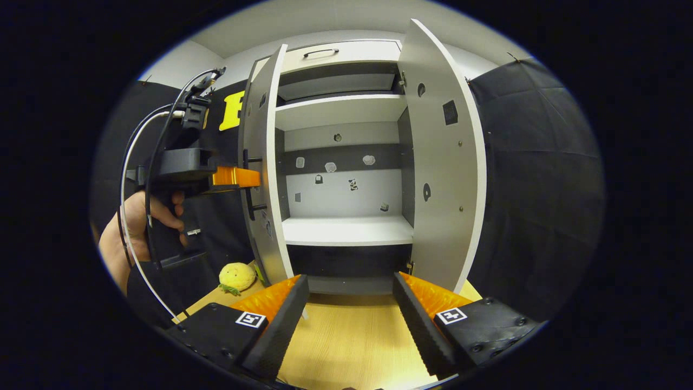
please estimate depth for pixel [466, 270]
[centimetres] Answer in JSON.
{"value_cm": 17.8}

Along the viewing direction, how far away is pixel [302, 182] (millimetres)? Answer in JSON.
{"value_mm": 736}

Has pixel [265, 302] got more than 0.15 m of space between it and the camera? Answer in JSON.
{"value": false}

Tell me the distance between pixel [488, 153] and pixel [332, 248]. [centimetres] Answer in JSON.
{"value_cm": 106.2}

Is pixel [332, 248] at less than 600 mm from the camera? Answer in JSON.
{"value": false}

